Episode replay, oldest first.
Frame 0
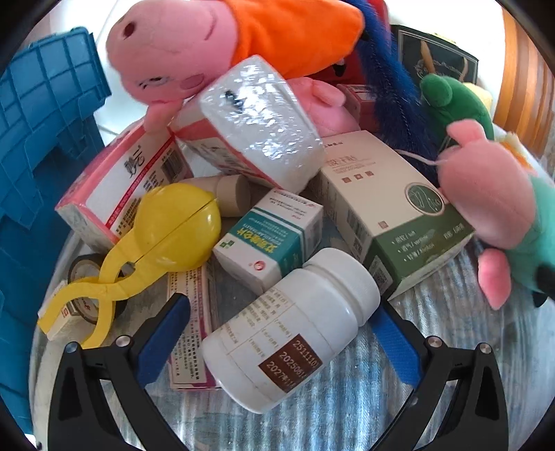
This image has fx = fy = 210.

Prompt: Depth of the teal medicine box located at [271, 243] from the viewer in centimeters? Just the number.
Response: 11.3

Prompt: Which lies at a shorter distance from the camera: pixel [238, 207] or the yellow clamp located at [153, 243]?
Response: yellow clamp located at [153, 243]

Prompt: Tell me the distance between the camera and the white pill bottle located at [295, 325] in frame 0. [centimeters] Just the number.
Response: 7.9

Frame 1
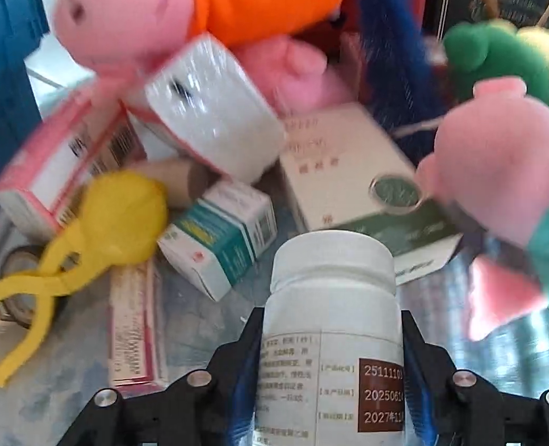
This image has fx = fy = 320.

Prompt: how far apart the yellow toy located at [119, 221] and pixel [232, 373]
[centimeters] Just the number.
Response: 14.4

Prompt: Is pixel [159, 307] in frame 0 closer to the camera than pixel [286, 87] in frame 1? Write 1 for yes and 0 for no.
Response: 1

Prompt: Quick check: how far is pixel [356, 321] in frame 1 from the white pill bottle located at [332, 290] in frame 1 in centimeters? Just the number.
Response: 1.2

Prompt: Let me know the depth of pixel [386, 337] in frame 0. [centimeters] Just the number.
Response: 8.5

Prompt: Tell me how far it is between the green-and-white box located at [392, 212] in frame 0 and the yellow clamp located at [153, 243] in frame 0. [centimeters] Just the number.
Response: 14.3

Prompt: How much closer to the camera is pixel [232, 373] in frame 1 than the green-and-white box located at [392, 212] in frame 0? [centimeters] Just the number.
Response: 3.8

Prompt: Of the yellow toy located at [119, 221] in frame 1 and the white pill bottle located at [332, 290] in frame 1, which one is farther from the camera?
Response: yellow toy

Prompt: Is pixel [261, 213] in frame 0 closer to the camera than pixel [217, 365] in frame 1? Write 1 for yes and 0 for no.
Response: 0

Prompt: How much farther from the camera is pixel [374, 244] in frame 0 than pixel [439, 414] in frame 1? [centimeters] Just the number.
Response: 5.1

